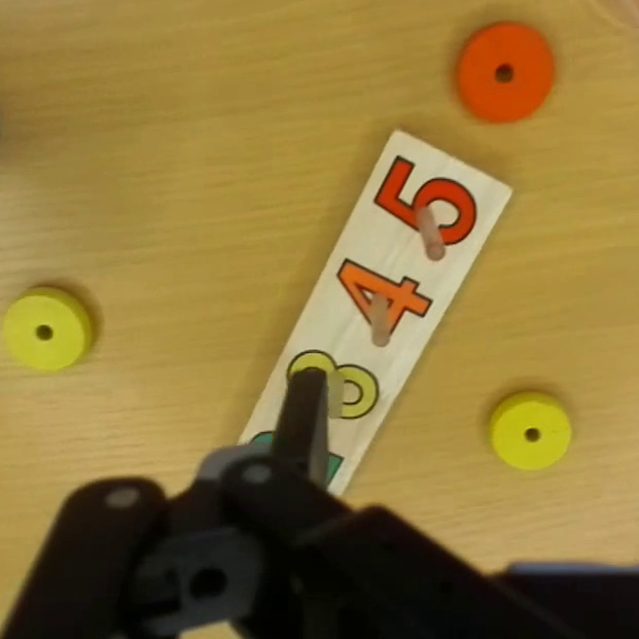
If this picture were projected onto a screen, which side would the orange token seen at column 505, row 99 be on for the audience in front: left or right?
Right.

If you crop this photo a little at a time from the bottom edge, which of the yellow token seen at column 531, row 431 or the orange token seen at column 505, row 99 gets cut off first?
The yellow token.

